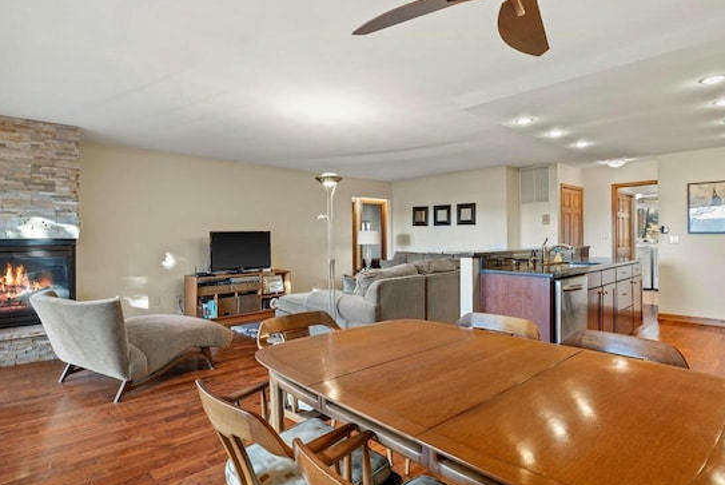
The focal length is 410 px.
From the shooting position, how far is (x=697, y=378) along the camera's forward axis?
53.8 inches

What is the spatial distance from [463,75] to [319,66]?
1083 millimetres

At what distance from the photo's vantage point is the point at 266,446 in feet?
3.56

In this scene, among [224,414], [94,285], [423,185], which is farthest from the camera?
[423,185]

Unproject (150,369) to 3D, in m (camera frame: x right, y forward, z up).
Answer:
(-1.75, 3.37, -1.05)

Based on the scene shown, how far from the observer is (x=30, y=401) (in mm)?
3141

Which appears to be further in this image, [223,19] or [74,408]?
[74,408]

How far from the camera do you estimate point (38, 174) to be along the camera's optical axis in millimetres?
4252

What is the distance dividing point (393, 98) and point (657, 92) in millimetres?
2124

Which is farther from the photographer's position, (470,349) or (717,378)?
(470,349)

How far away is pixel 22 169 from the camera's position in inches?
164

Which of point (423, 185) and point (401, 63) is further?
point (423, 185)

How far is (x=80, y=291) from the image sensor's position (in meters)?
5.10

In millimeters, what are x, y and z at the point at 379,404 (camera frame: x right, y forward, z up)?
(51, 1194, -472)

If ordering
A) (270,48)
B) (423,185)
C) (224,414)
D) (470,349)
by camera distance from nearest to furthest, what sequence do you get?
(224,414)
(470,349)
(270,48)
(423,185)

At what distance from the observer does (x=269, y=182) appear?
6.92m

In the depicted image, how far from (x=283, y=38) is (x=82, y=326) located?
8.40 feet

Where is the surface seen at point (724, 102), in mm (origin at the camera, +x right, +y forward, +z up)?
(3134, 3524, 1215)

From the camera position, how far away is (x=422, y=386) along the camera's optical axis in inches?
52.2

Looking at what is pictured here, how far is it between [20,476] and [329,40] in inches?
118

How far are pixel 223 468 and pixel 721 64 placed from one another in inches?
158

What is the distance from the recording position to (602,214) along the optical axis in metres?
7.21

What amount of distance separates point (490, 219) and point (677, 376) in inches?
235
